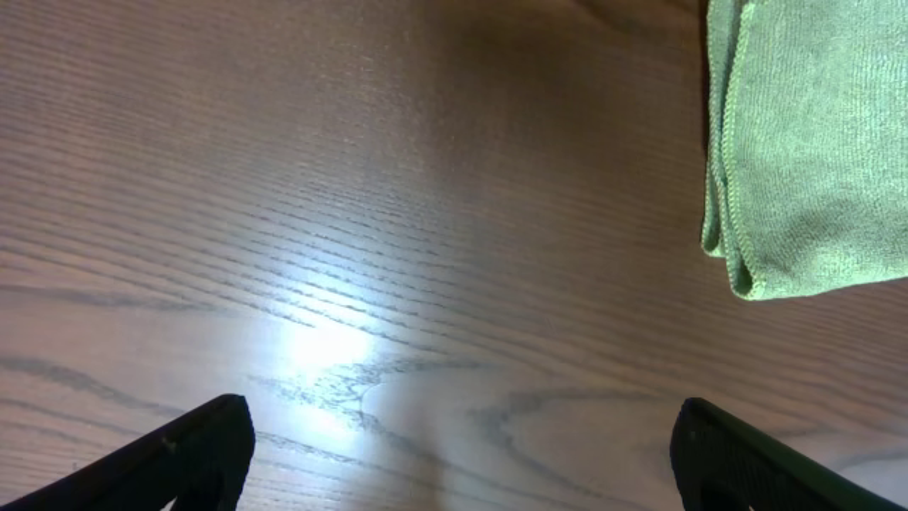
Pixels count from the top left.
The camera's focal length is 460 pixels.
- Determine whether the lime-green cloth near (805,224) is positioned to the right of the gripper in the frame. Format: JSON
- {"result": true}
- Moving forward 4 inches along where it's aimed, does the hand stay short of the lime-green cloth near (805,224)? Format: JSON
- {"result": true}
